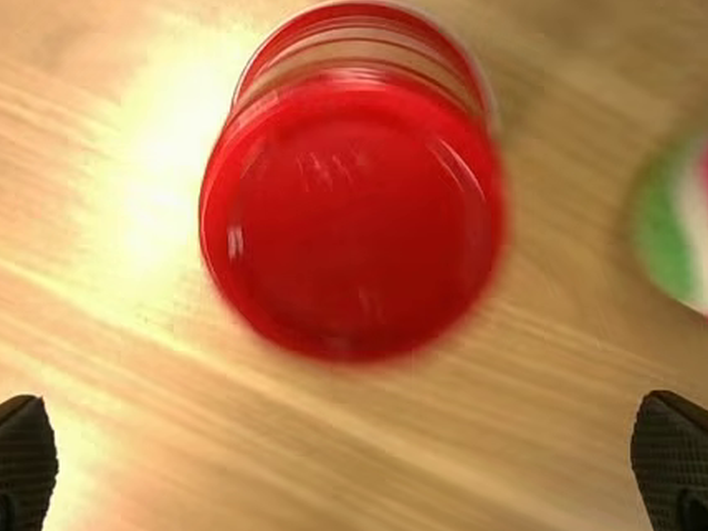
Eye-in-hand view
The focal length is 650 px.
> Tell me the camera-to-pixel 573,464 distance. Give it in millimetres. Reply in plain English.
That's 283 mm.
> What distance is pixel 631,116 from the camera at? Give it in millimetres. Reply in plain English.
Its depth is about 230 mm.
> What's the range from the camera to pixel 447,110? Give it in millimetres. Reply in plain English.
Estimated at 122 mm.
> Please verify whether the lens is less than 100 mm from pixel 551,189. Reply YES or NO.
NO.
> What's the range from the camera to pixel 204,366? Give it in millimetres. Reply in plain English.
I'd say 270 mm.
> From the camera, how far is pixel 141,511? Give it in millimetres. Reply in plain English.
297 mm, roughly.
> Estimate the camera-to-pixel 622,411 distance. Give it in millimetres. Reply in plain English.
Depth: 274 mm.
